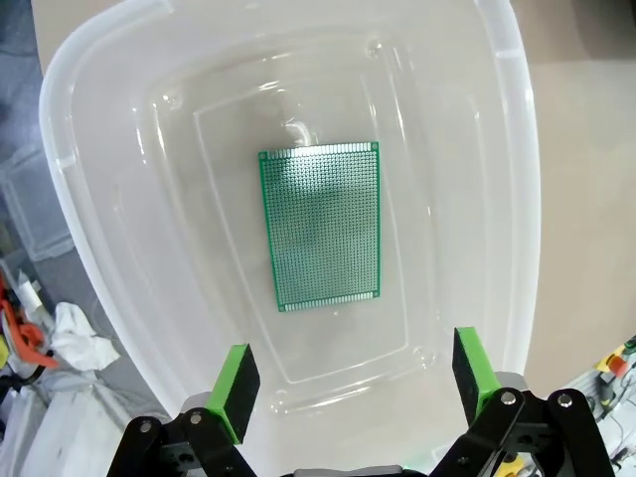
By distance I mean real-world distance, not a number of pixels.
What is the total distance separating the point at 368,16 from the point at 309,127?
0.087 m

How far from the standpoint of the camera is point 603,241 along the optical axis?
12.72 inches

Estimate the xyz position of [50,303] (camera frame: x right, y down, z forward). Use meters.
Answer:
(-1.131, 0.252, 1.212)

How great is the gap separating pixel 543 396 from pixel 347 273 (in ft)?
1.263

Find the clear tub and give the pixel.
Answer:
[90, 220]

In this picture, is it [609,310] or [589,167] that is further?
[609,310]

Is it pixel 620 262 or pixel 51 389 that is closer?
pixel 620 262

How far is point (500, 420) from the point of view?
0.095m

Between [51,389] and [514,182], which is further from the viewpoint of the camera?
[51,389]

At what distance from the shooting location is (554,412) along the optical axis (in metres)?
0.091

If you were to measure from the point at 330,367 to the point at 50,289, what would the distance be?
143.4cm

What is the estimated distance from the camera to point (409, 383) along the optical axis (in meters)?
0.335

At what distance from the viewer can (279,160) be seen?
0.233 meters

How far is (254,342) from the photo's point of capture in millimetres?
284

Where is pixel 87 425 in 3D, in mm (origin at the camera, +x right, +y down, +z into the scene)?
(-989, 782, 1185)

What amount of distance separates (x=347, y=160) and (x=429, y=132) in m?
0.063

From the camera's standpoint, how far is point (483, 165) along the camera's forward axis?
187 millimetres

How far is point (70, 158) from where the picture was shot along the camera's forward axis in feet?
0.393
